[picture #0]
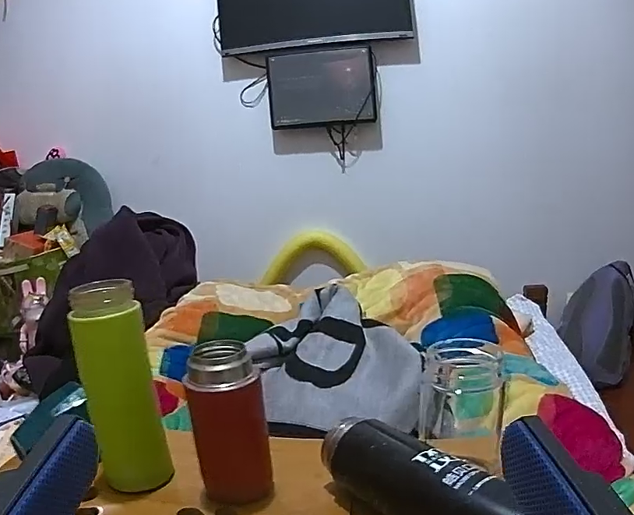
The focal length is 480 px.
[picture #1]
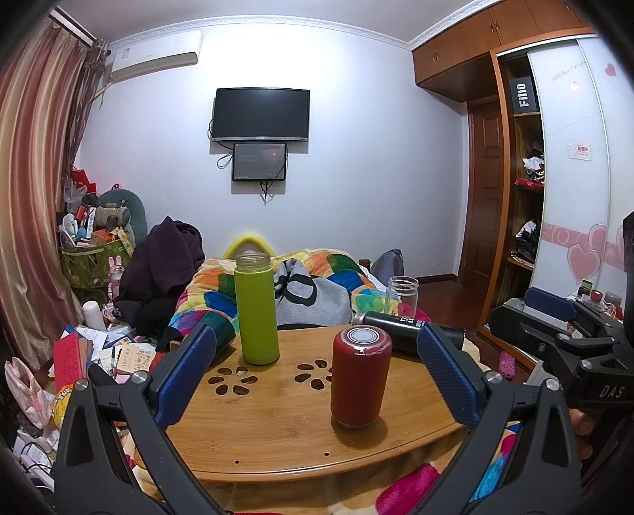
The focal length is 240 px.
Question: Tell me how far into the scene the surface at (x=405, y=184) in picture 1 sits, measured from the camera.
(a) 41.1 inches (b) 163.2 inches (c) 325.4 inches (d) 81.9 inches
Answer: (d) 81.9 inches

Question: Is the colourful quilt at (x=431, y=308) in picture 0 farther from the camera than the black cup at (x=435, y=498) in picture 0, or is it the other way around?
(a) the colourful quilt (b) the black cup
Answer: (a) the colourful quilt

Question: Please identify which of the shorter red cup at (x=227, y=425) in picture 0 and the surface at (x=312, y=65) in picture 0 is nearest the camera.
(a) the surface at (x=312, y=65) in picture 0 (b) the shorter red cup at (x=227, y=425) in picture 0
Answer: (b) the shorter red cup at (x=227, y=425) in picture 0

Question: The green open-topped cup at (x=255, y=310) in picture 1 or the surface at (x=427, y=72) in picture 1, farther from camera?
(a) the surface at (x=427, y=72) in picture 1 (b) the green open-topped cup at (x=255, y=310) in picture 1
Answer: (a) the surface at (x=427, y=72) in picture 1

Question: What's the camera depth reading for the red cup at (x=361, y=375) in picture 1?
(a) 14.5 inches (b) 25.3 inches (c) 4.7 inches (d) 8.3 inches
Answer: (d) 8.3 inches

